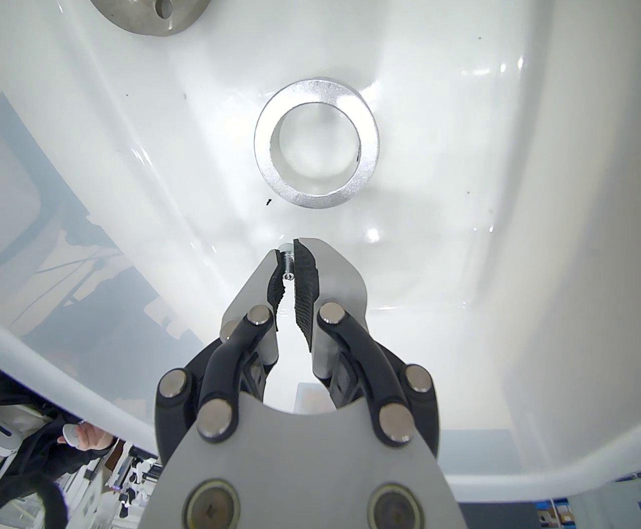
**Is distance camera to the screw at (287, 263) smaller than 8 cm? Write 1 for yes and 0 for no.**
0

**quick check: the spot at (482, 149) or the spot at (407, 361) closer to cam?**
The spot at (482, 149).

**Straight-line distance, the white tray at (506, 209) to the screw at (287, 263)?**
11.2 cm.

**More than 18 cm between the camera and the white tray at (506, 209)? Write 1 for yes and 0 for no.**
0

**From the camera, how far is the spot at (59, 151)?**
13.1 cm.

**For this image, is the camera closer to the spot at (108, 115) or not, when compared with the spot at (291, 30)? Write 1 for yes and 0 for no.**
0

